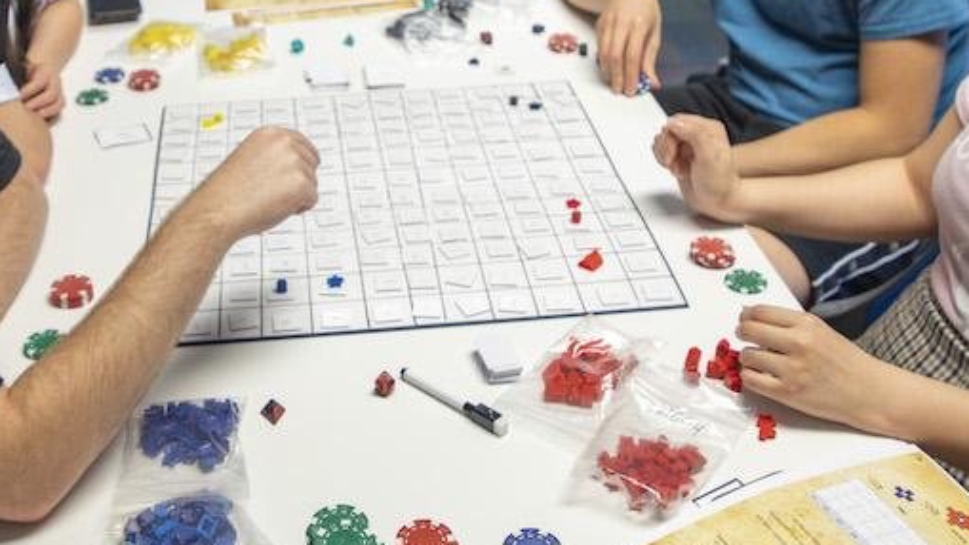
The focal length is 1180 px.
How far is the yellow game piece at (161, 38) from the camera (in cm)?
195.1
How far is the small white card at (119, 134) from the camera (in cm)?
166.4
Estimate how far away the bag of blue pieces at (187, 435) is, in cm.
110.8
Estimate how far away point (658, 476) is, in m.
1.046
